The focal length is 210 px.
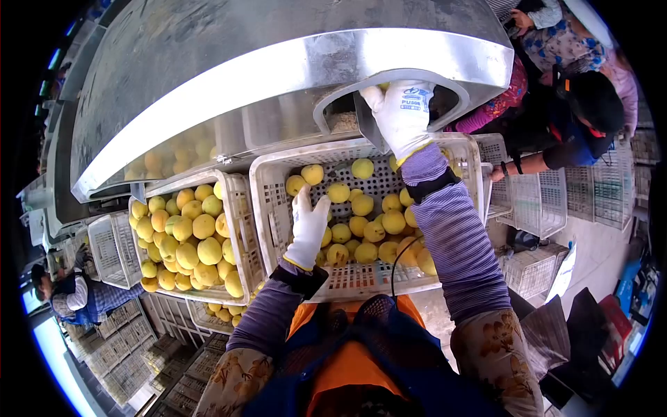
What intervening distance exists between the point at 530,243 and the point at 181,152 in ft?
7.157

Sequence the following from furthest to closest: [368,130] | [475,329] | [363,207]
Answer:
[363,207] > [368,130] > [475,329]

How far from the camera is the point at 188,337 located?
1446mm

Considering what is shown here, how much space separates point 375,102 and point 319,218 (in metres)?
0.229

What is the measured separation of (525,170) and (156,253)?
5.080 ft

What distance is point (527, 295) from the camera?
4.059 feet

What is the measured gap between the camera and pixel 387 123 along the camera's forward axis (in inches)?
9.67

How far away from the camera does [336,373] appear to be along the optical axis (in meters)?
0.158

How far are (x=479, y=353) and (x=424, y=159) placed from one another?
0.243 meters

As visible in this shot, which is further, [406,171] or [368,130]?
[368,130]

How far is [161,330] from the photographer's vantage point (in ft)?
5.020

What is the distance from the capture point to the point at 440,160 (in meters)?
0.241

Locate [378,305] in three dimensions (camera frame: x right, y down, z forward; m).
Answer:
(0.072, 0.169, 0.373)

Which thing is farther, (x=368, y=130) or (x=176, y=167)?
(x=176, y=167)

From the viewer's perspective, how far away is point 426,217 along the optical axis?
263mm

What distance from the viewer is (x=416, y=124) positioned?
0.238m

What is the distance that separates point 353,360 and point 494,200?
1595 mm

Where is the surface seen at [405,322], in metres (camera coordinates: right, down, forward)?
(0.100, 0.161, 0.284)

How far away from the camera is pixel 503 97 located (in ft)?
2.030

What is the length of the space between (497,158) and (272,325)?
1.561 m

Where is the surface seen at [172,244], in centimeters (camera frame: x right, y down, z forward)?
(-47.3, 8.2, 46.1)

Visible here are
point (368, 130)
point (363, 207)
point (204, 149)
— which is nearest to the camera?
point (368, 130)
